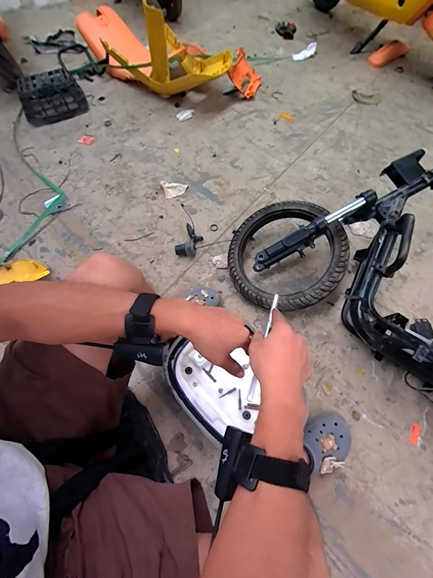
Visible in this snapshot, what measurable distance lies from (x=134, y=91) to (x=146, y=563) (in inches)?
65.01

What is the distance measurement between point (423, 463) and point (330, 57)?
1975mm

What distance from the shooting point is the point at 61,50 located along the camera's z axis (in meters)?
1.249

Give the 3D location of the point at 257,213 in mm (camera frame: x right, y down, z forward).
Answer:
(138, -256, 845)

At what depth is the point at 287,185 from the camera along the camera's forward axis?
1054 mm

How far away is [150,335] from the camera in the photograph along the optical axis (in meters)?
0.327

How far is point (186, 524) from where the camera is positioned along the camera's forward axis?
1.025 ft

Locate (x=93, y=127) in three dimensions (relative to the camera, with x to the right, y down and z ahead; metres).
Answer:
(-0.558, -0.735, 1.139)

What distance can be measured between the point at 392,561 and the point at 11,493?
774 mm

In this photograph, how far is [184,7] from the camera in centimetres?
161.3

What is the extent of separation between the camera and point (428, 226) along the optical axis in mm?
938

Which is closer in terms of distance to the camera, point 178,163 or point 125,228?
point 125,228

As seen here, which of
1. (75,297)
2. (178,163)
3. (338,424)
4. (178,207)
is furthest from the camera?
(178,163)

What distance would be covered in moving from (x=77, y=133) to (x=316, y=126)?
1118 mm

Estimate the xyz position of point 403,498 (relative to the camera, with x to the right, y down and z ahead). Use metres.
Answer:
(0.449, 0.503, 0.602)

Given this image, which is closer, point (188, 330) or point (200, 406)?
point (188, 330)

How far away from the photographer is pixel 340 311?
0.806 metres

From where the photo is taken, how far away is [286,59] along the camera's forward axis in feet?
4.799

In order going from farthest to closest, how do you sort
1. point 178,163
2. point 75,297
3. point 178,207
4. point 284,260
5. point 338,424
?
point 178,163 → point 178,207 → point 284,260 → point 338,424 → point 75,297

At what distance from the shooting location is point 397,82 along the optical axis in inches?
53.29

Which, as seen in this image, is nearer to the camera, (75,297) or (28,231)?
(75,297)

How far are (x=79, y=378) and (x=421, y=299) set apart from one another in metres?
0.981

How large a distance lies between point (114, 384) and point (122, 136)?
3.748ft
